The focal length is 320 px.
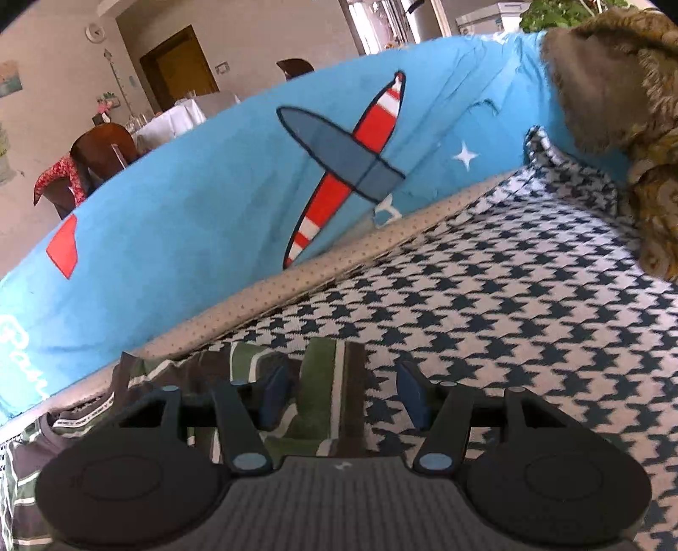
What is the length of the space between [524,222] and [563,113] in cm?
13.8

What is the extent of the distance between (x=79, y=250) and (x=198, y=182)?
15.2cm

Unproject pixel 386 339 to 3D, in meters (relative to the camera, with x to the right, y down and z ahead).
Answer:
(0.028, 0.028, 0.195)

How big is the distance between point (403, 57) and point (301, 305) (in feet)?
0.836

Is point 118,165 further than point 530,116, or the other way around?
point 118,165

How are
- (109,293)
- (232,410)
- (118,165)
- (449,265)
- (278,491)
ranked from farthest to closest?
(118,165)
(109,293)
(449,265)
(232,410)
(278,491)

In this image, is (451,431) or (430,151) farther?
(430,151)

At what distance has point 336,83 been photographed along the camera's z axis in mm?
240

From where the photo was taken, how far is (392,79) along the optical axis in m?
0.243

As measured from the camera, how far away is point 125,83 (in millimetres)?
1900

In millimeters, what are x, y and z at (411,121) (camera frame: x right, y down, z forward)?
(64, -159, 255)

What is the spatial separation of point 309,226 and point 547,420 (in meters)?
0.242

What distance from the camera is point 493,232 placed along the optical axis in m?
0.238

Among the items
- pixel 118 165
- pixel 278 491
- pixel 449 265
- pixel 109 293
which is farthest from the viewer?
pixel 118 165

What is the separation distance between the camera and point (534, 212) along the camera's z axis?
0.239 meters

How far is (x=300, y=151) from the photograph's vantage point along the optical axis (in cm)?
25.3

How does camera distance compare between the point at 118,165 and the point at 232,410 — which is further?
the point at 118,165

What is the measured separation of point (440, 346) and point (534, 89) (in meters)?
0.302

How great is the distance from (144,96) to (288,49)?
167.9cm

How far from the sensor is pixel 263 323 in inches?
10.00

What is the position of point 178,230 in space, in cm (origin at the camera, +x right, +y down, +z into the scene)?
(-14.7, -5.7, 25.5)

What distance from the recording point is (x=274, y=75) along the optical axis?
2969 mm

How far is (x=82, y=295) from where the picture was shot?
25.0cm
